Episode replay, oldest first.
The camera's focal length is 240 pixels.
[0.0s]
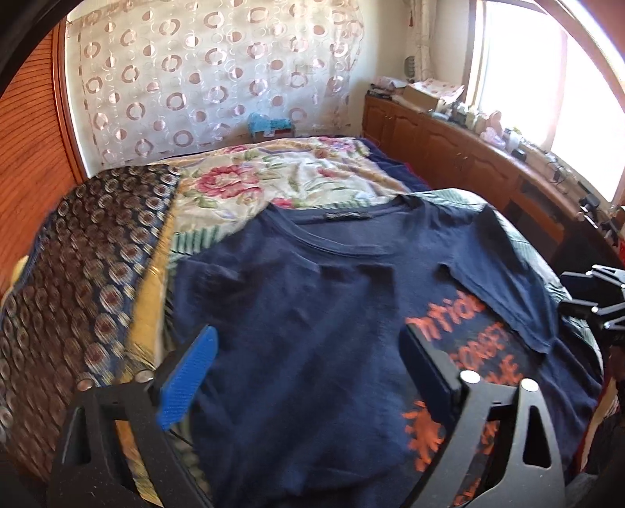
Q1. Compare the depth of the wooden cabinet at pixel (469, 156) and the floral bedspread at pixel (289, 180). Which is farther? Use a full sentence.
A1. Between the wooden cabinet at pixel (469, 156) and the floral bedspread at pixel (289, 180), the object deeper in the scene is the wooden cabinet.

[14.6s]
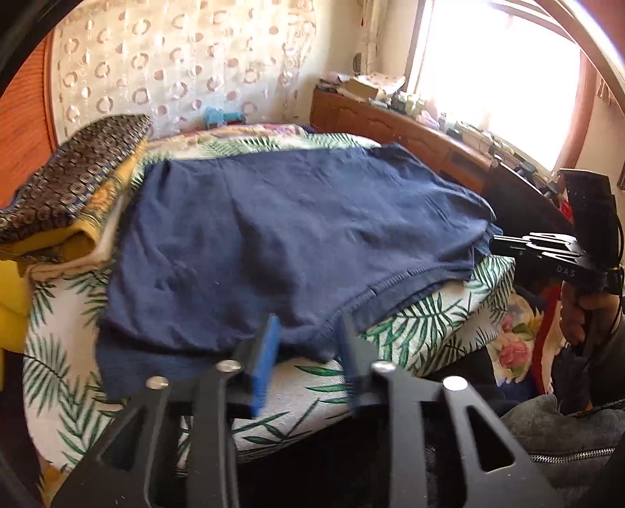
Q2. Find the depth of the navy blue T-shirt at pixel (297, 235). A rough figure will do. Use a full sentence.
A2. The camera is separated from the navy blue T-shirt at pixel (297, 235) by 23 cm.

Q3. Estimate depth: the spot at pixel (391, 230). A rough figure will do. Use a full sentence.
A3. From the viewpoint of this photo, the spot at pixel (391, 230) is 26 cm away.

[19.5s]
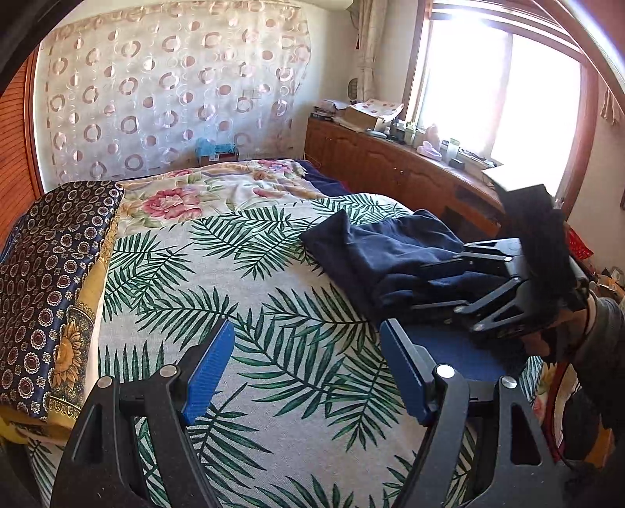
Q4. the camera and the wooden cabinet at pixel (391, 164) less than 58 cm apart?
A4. no

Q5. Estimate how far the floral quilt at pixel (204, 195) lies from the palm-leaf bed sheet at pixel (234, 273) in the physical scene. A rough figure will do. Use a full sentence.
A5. Going straight from the palm-leaf bed sheet at pixel (234, 273) to the floral quilt at pixel (204, 195) covers 81 cm.

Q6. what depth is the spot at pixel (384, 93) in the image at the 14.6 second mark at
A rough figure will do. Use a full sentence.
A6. Relative to the camera, the spot at pixel (384, 93) in the image at the 14.6 second mark sits at a depth of 142 cm.

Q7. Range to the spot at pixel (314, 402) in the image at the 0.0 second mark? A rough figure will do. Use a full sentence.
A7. Looking through the camera, the spot at pixel (314, 402) in the image at the 0.0 second mark is about 14 cm away.

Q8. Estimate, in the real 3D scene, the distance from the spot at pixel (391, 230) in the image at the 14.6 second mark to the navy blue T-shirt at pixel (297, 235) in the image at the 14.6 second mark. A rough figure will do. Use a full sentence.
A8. Taking depth into account, the spot at pixel (391, 230) in the image at the 14.6 second mark and the navy blue T-shirt at pixel (297, 235) in the image at the 14.6 second mark are 11 cm apart.

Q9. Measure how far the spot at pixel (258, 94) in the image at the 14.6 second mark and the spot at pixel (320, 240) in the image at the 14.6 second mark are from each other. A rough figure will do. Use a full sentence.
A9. As the crow flies, the spot at pixel (258, 94) in the image at the 14.6 second mark to the spot at pixel (320, 240) in the image at the 14.6 second mark is 203 cm.

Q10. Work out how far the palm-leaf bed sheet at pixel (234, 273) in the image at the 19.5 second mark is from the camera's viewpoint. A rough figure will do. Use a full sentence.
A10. The distance between the lens and the palm-leaf bed sheet at pixel (234, 273) in the image at the 19.5 second mark is 25 cm.

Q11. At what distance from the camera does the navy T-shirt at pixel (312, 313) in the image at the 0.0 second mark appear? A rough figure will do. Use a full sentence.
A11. Along the camera's viewing axis, the navy T-shirt at pixel (312, 313) in the image at the 0.0 second mark is 19 cm out.

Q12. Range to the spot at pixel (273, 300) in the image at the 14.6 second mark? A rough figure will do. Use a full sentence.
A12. The camera is separated from the spot at pixel (273, 300) in the image at the 14.6 second mark by 17 cm.

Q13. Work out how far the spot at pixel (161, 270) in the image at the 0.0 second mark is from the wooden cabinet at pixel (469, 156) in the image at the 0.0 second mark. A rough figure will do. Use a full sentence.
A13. Between the spot at pixel (161, 270) in the image at the 0.0 second mark and the wooden cabinet at pixel (469, 156) in the image at the 0.0 second mark, the distance is 149 cm.

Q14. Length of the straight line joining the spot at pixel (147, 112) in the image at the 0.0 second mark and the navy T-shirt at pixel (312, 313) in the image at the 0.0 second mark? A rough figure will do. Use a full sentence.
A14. The distance separating the spot at pixel (147, 112) in the image at the 0.0 second mark and the navy T-shirt at pixel (312, 313) in the image at the 0.0 second mark is roughly 186 cm.

